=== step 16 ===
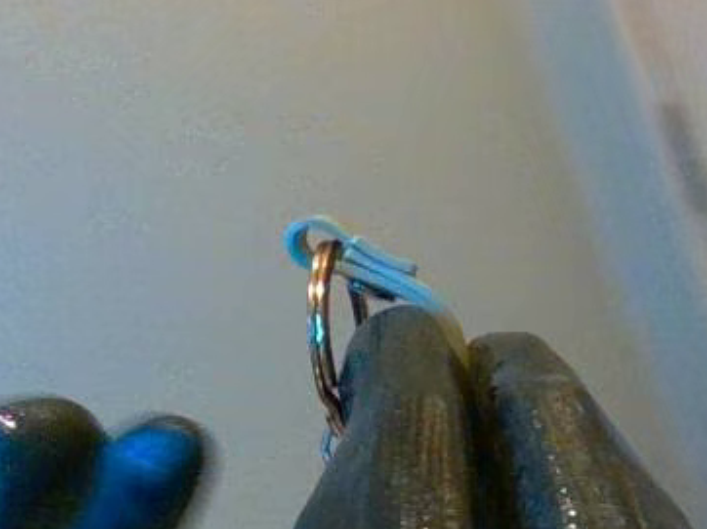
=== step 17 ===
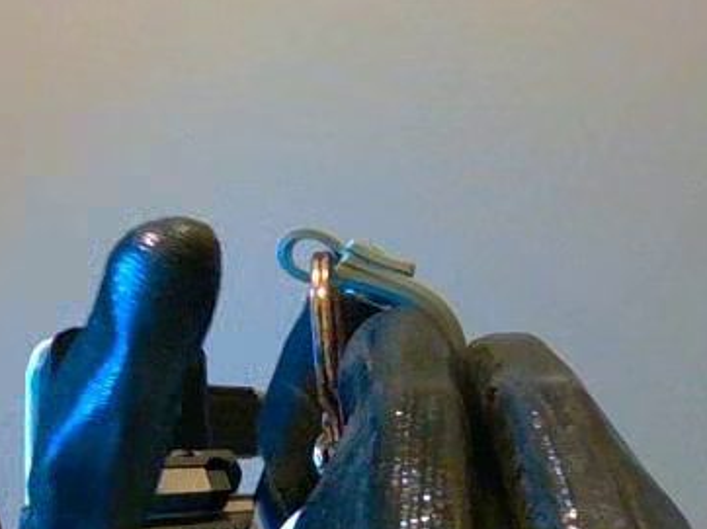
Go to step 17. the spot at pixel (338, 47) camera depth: 52 cm.
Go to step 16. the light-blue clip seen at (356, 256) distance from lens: 12 cm.
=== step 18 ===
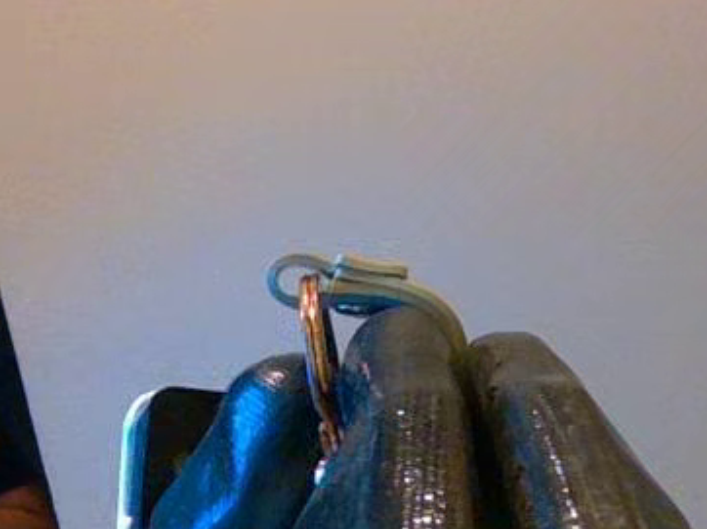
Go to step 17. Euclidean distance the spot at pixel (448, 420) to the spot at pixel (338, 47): 47 cm.
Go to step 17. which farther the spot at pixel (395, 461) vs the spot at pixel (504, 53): The spot at pixel (504, 53).
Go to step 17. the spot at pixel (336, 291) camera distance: 12 cm.
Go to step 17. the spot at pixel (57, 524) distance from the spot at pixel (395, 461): 8 cm.
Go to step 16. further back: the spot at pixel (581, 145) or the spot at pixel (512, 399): The spot at pixel (581, 145).
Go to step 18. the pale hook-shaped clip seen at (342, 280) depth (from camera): 11 cm.
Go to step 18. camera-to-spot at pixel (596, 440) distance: 7 cm.
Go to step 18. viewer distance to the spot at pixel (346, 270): 11 cm.
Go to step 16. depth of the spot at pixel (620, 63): 80 cm.
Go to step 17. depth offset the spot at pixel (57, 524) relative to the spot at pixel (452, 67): -40 cm.
